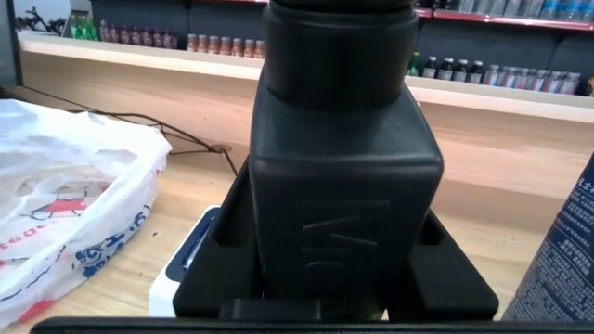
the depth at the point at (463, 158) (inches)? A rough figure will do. 20 in.
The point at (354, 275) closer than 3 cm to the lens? No.
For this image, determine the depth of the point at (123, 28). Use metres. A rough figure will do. 1.79 m.
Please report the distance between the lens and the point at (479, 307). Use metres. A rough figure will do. 0.06 m.
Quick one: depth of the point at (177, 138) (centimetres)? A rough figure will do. 62 cm.
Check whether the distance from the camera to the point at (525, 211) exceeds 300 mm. Yes.
